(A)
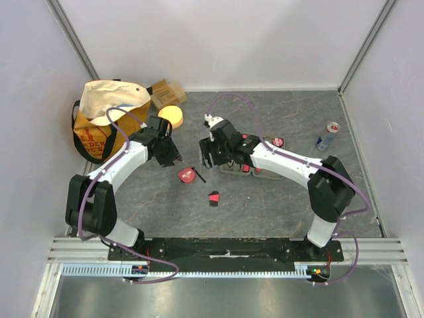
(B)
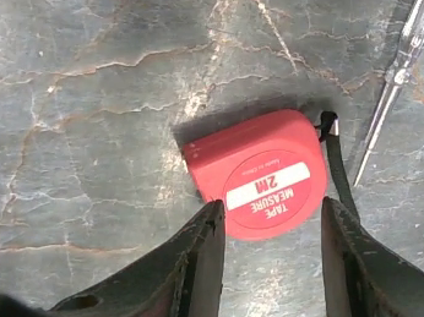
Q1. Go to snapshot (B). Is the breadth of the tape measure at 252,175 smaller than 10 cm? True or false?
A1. true

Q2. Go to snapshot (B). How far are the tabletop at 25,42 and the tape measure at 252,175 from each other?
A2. about 10.3 cm

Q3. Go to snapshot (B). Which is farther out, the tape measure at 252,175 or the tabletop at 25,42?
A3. the tape measure

